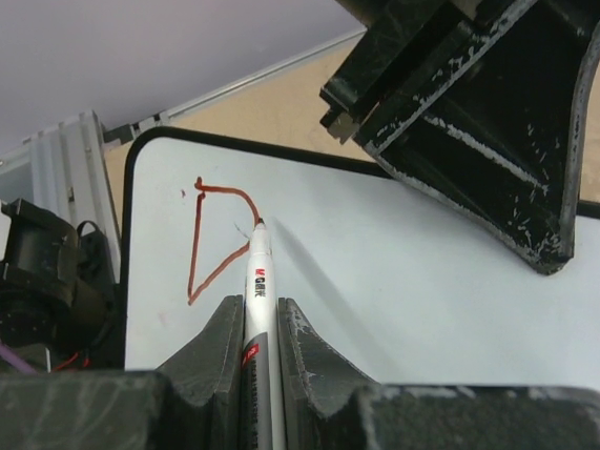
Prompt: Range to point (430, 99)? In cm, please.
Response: About 13.1 cm from the camera.

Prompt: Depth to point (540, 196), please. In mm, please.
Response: Somewhere near 152 mm.

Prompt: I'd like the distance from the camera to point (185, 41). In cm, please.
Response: 55.3 cm from the camera.

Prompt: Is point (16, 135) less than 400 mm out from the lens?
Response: no

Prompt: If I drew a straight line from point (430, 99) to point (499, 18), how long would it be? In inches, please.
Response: Around 1.0 in, point to point.

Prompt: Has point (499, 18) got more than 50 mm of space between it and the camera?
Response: yes

